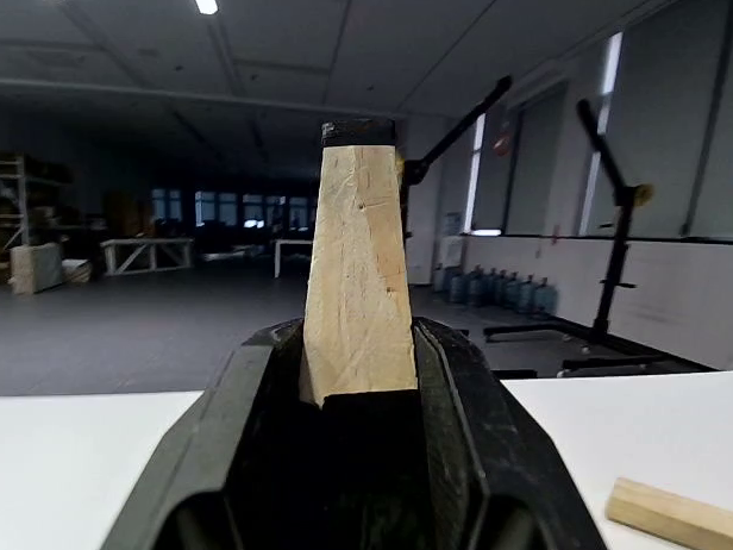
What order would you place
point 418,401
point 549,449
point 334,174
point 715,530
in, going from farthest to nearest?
point 715,530
point 334,174
point 418,401
point 549,449

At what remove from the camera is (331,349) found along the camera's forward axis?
0.09 meters

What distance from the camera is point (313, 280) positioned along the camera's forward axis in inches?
3.88

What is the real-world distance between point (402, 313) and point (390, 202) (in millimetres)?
39

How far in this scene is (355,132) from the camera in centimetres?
12.8

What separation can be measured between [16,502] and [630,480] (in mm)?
517

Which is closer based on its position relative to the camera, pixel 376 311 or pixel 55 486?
pixel 376 311

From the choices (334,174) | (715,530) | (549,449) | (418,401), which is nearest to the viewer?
(549,449)

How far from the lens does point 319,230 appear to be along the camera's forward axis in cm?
10.9

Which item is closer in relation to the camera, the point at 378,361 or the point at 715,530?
the point at 378,361

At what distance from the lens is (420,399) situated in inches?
3.14

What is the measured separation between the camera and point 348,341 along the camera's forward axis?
0.09 m

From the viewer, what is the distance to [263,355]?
6.9 cm

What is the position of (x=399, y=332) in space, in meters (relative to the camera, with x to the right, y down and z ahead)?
(0.008, 0.014, 0.088)

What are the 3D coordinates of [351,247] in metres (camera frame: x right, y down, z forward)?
(-0.004, -0.008, 0.104)

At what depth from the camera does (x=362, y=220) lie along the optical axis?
0.11 m

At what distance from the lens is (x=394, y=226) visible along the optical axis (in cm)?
10.8

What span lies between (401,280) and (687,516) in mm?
322

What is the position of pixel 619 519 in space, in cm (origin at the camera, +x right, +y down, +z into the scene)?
(19.8, 19.1, 27.0)

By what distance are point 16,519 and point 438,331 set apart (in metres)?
0.36

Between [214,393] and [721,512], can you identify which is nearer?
[214,393]
